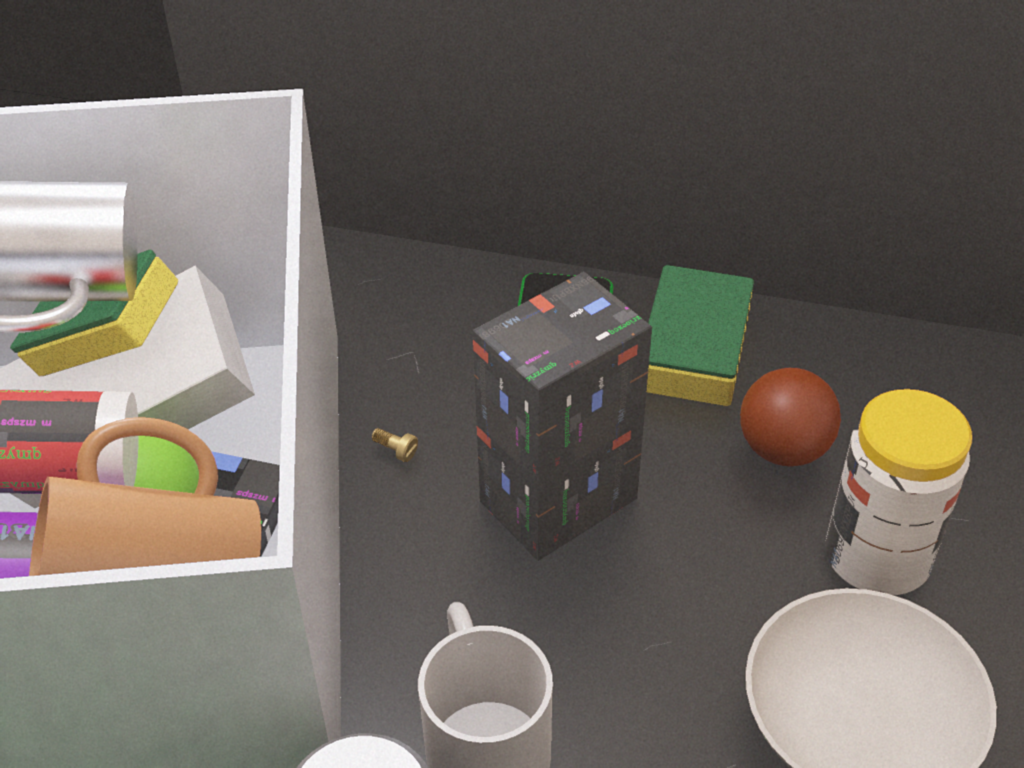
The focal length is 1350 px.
**how far is it the sponge at (100, 324) to point (85, 380)
1) 61 mm 2) 32 mm 3) 119 mm**
1

**Please tell me the depth of the bowl at (868, 685) as seen from the camera.
1) 3475 mm 2) 801 mm 3) 7237 mm 4) 1668 mm**
2

**Which is more close to camera, point (85, 380) or the mug at (139, 515)?
1) point (85, 380) 2) the mug at (139, 515)**
2

**How much further away from here is point (268, 299) than point (98, 645)?
1) 222 mm 2) 351 mm**
2

**In this image, which is closer: point (30, 498) or point (127, 447)?
1) point (30, 498) 2) point (127, 447)**
2

**The sponge at (100, 324) — depth?
1) 1563 mm 2) 842 mm**
2

**How far from the camera would you say the bolt at (397, 443) is?
1) 927 mm 2) 584 mm 3) 2340 mm 4) 1473 mm**
1

